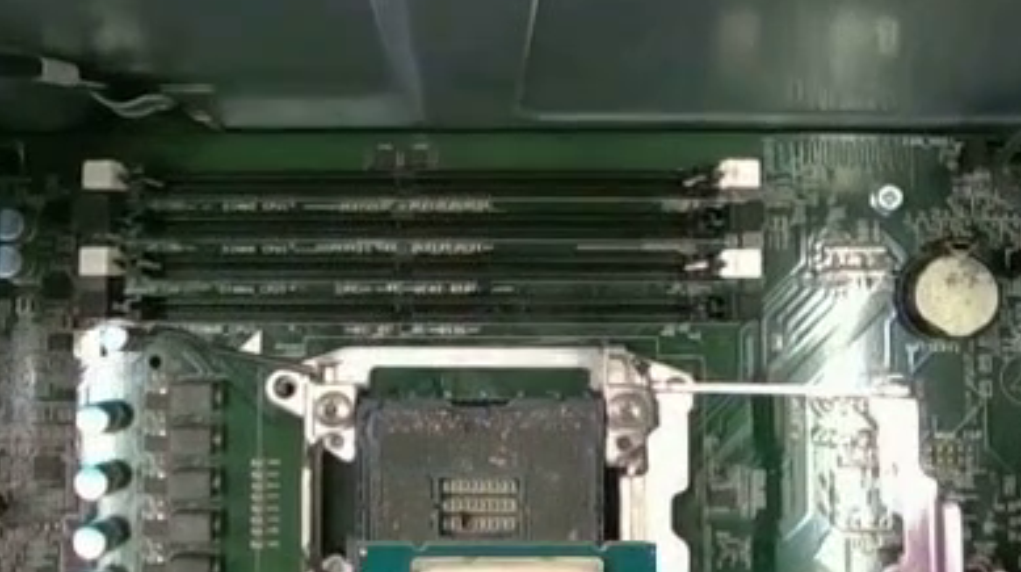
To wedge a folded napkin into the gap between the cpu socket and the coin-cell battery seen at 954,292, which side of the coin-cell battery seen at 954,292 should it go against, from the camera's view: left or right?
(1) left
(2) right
(1) left
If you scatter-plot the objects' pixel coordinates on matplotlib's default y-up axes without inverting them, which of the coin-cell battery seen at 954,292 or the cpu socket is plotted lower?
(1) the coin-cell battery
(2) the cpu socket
(1) the coin-cell battery
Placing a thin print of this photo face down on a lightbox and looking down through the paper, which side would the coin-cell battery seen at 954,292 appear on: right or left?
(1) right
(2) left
(2) left
